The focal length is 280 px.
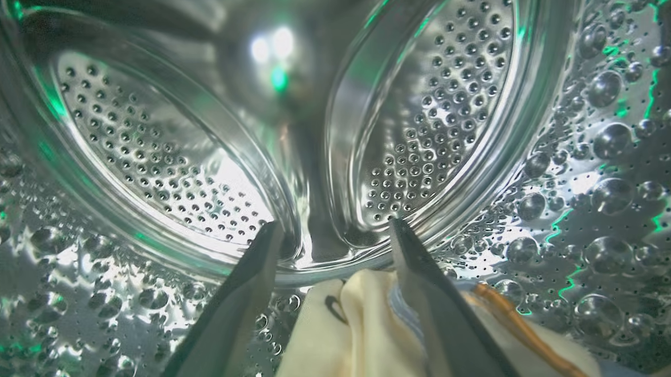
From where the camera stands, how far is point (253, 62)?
10.37 inches

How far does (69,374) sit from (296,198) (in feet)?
0.78

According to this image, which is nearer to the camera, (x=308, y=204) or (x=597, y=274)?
(x=597, y=274)

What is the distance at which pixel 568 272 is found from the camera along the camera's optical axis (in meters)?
0.20

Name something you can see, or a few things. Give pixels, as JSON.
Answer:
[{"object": "clothes", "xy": [357, 331]}]

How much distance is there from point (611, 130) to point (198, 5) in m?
0.34

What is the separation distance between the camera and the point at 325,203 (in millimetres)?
311

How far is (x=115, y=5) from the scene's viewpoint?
232 mm

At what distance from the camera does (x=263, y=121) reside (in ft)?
0.94

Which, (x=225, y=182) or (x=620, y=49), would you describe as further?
(x=225, y=182)

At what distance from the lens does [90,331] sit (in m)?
0.22

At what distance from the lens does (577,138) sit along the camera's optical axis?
224 mm

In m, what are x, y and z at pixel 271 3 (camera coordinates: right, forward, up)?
(-0.054, 0.236, 0.156)

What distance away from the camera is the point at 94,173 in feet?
0.96

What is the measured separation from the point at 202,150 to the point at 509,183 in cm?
31.5

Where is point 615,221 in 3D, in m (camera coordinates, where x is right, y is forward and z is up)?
(0.191, 0.187, -0.023)

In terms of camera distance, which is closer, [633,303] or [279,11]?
[633,303]

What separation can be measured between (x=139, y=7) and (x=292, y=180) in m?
0.21
